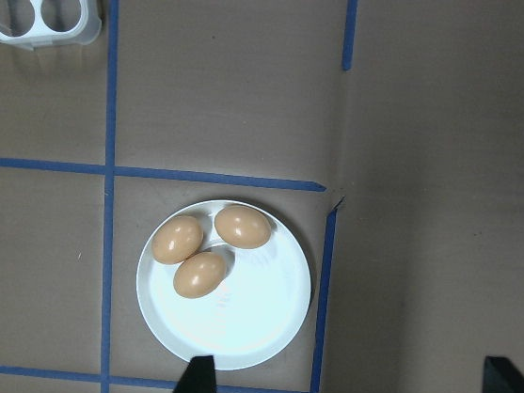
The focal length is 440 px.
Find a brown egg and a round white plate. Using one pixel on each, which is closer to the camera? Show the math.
Brown egg: pixel (201, 273), depth ≈ 43.1 cm
Round white plate: pixel (246, 322), depth ≈ 47.6 cm
Depths: 43.1 < 47.6
Answer: brown egg
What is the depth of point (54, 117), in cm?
45.3
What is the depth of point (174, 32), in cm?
43.8
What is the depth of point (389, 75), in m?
0.440
